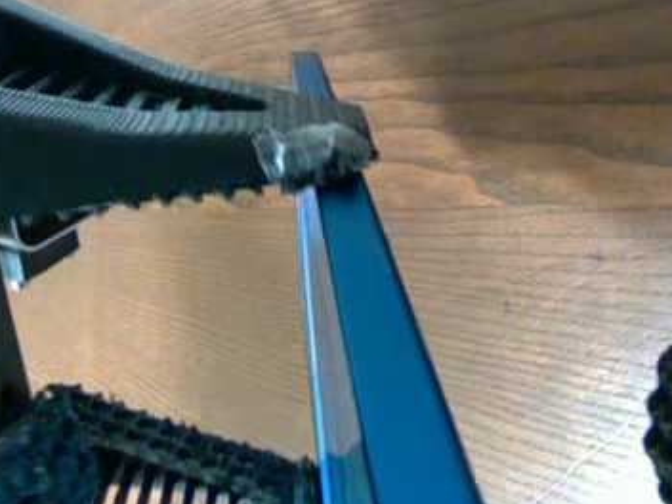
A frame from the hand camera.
Of the spot at (640,476) and the spot at (105,56), which sits deeper in the scene?
The spot at (640,476)
Of the spot at (218,128) and the spot at (354,90), which sits deeper in the scene?
The spot at (354,90)
Of the spot at (426,268) and the spot at (285,447), which sits deeper in the scene?
The spot at (285,447)
How far are the spot at (640,476) and the spot at (354,90) from each other?
18.4 centimeters
If I'm looking through this camera, how far away is the spot at (533,428)?
21.2 centimeters
I'd like to know the distance between the spot at (426,268) and the spot at (105,56).
17.5 centimeters
how far the spot at (218,128) from the spot at (285,447)
27.2 centimeters
